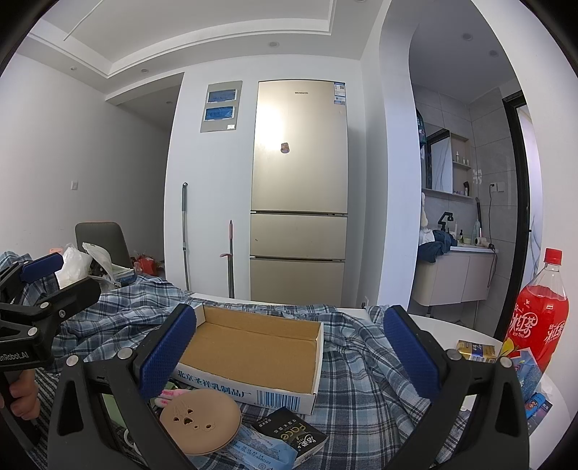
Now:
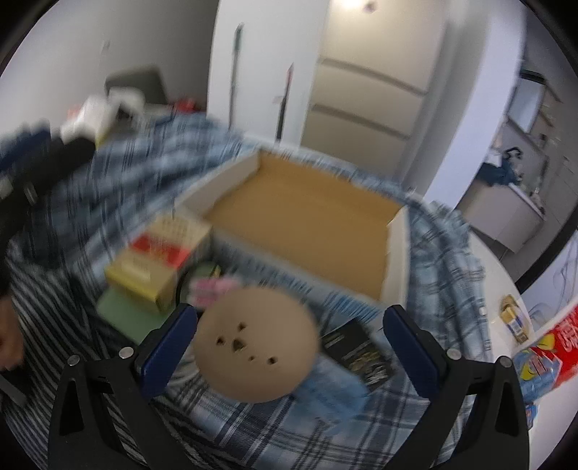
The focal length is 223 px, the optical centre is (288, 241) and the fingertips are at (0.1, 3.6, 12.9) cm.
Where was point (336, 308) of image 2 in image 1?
[268, 403]
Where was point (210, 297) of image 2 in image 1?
[170, 399]
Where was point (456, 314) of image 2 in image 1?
[389, 384]
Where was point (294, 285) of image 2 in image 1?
[233, 392]
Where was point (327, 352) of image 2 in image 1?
[260, 430]
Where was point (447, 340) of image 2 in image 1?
[385, 406]
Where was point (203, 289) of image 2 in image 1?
[166, 395]
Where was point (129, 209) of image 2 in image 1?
[108, 348]
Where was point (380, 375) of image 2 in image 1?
[308, 440]
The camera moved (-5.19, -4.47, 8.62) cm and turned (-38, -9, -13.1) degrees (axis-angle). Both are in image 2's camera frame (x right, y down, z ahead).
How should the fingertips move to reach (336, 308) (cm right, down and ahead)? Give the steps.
Match in image 1: (268, 403)
Lens distortion: too large to triangulate
Depth ≈ 19.6 cm
Right of the camera ≈ 4.5 cm
Down from the camera ≈ 6.2 cm
Offset = (right, down, depth) - fingertips = (4.5, 6.2, 19.6) - (0.1, 3.6, 12.9) = (4.4, 2.6, 6.7) cm
Would closing now pinch that exact spot? no
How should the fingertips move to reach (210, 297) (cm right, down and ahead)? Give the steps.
Match in image 1: (170, 399)
Lens distortion: too large to triangulate
Depth ≈ 16.3 cm
Right of the camera ≈ -6.1 cm
Down from the camera ≈ 4.4 cm
Offset = (right, down, depth) - fingertips = (-6.1, 4.4, 16.3) - (0.1, 3.6, 12.9) = (-6.2, 0.8, 3.4) cm
Would closing now pinch that exact spot? no
